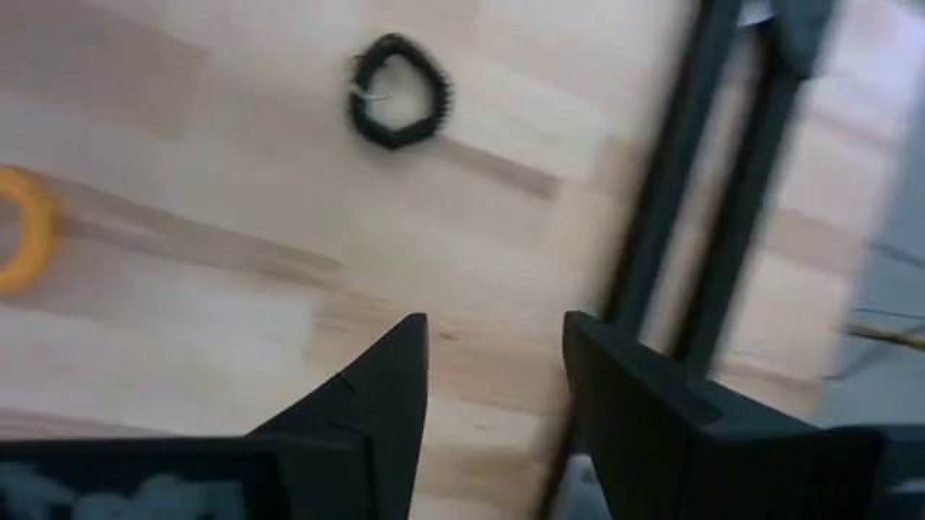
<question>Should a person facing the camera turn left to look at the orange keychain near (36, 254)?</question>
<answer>No.</answer>
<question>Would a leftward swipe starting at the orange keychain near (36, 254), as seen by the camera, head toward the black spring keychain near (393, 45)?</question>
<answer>No.</answer>
